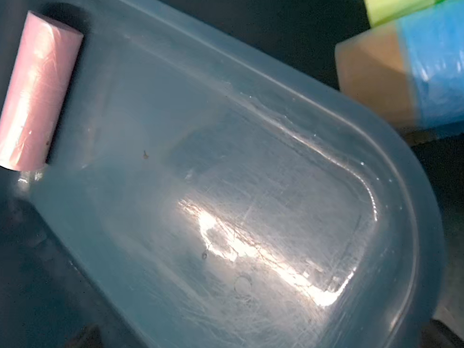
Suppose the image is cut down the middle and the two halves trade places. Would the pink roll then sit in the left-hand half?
no
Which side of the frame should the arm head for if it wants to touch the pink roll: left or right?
left
